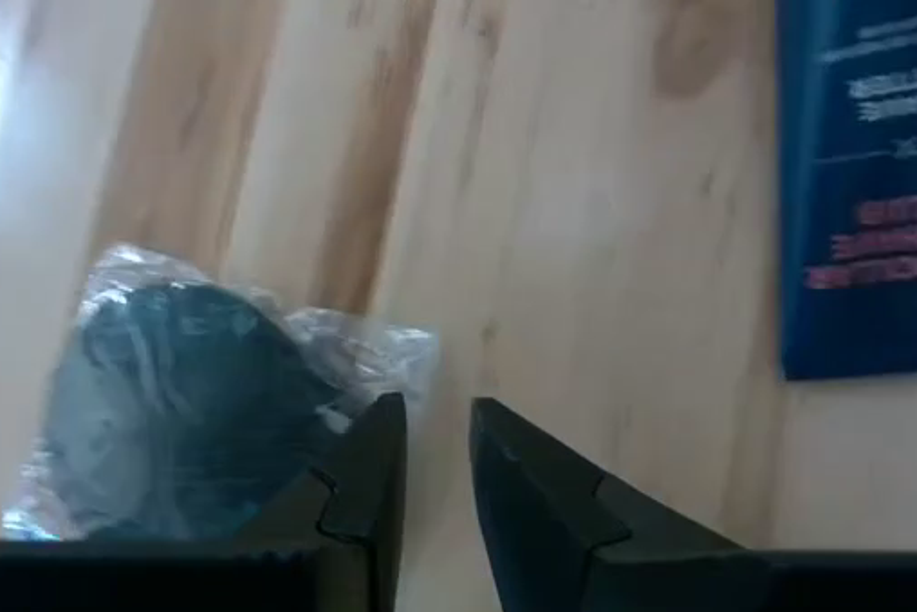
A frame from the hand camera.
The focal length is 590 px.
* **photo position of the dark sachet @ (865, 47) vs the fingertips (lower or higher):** higher
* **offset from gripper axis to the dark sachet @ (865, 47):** right: 8.5 centimetres, up: 6.9 centimetres
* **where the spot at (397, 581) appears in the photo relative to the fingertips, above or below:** below
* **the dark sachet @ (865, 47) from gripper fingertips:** 11.3 centimetres
